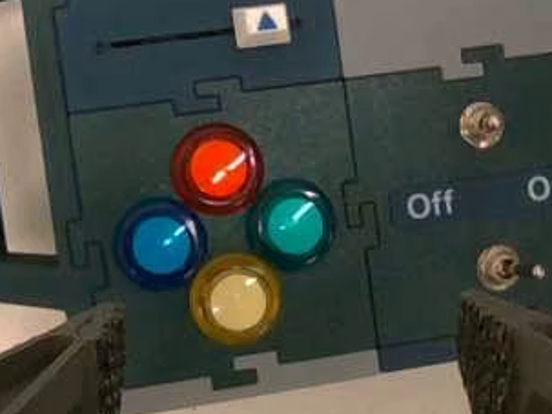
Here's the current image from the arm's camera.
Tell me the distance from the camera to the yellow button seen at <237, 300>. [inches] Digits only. 10.5
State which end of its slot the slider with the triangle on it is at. The slider is at the right end of its slot.
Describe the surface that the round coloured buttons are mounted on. A dark green puzzle-like panel
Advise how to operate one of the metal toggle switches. Flick the lever gently sideways
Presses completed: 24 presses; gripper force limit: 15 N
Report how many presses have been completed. 24 presses
